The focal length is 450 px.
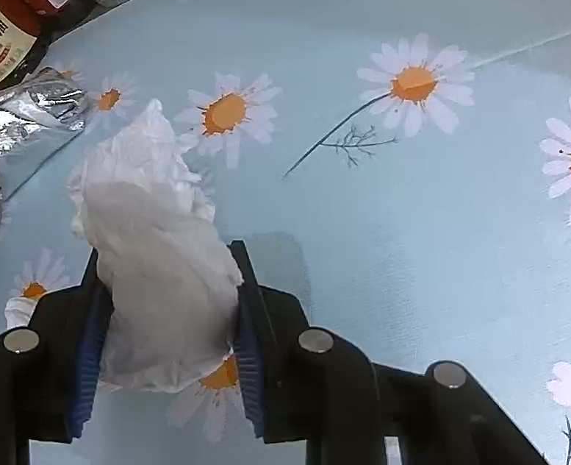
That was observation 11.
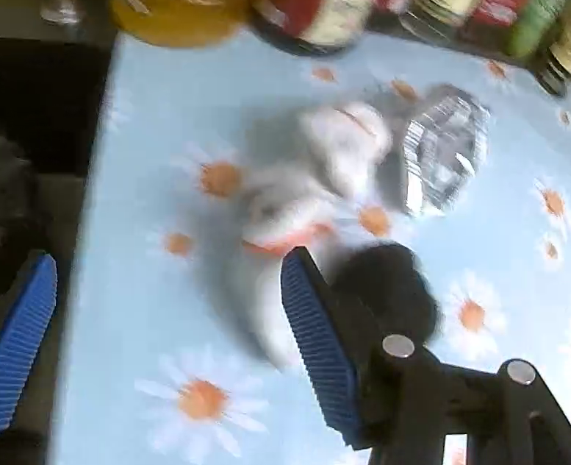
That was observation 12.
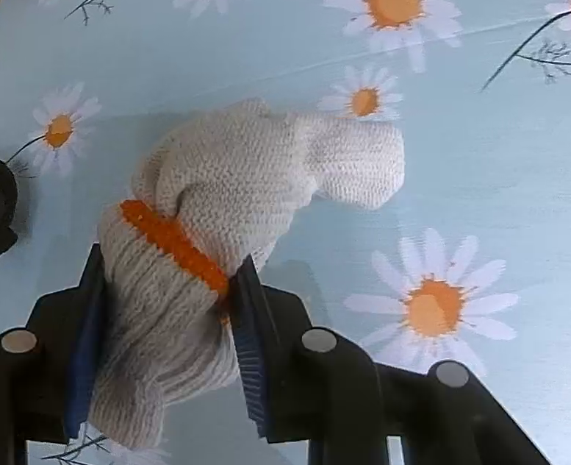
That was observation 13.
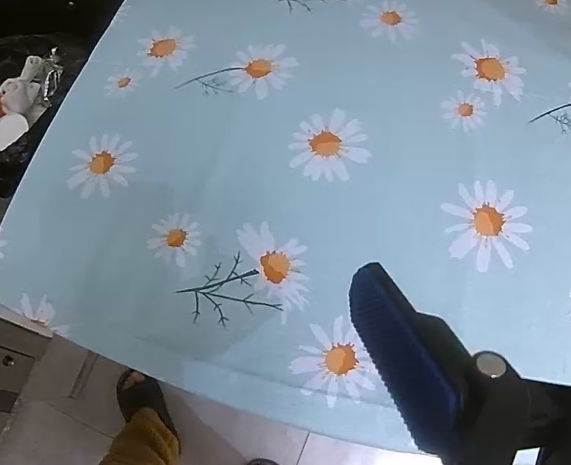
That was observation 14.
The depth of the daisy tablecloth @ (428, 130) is 327 mm.
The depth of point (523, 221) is 289 mm.
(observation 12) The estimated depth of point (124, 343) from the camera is 224 mm.
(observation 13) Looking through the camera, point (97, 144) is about 233 mm away.
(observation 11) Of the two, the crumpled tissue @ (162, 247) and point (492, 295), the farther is point (492, 295).
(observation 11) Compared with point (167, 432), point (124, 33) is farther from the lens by 136 mm.
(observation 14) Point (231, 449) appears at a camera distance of 1066 mm.
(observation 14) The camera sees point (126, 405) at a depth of 1091 mm.
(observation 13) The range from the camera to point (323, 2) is 205 mm.
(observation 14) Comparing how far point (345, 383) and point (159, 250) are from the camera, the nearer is point (345, 383).
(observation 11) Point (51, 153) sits 287 mm from the camera.
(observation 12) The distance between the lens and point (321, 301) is 100 mm.
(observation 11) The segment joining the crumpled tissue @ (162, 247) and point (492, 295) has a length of 128 mm.
